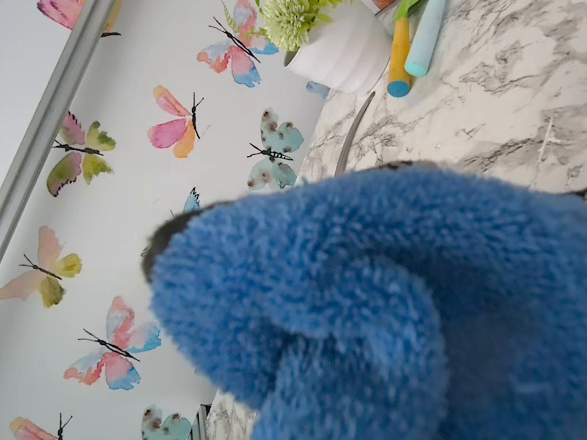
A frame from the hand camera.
width of the white flower pot in scene ... 10.8 cm
closer to camera (the white flower pot vs the handle at (426, 39)) ... The handle
